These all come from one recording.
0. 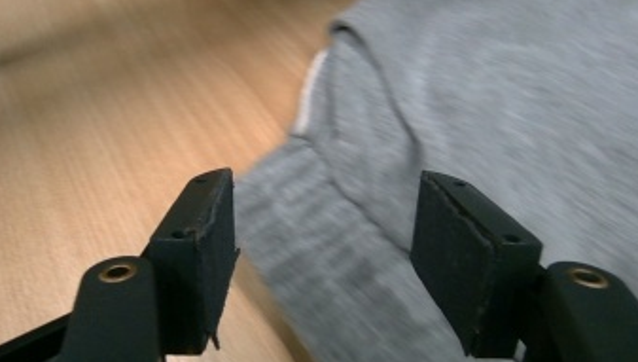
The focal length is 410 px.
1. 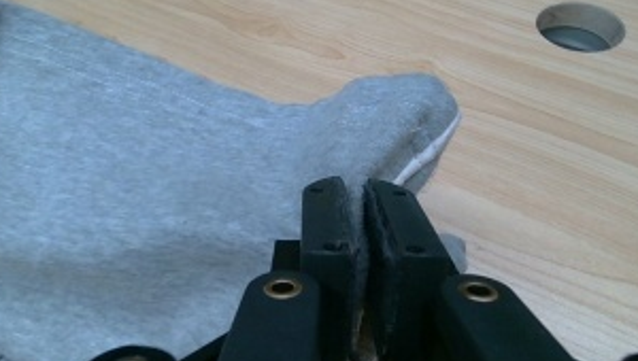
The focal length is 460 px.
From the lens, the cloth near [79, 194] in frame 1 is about 15.4 centimeters away.
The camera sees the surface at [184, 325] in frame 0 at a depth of 7.1 centimeters.
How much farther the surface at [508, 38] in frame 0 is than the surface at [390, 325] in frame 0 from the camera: 7.2 centimeters.
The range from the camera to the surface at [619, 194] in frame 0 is 15.1 centimeters.
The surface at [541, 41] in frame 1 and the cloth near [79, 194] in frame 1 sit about 26.2 centimeters from each other.
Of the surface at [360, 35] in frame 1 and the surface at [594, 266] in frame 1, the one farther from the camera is the surface at [360, 35] in frame 1.
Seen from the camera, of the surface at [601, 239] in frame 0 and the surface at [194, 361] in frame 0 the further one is the surface at [601, 239] in frame 0.
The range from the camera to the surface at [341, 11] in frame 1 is 31.6 centimeters.
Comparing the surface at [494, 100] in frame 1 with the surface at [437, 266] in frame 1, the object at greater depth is the surface at [494, 100] in frame 1.
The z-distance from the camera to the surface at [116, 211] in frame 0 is 15.0 centimeters.
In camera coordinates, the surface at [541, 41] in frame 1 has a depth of 27.9 centimeters.
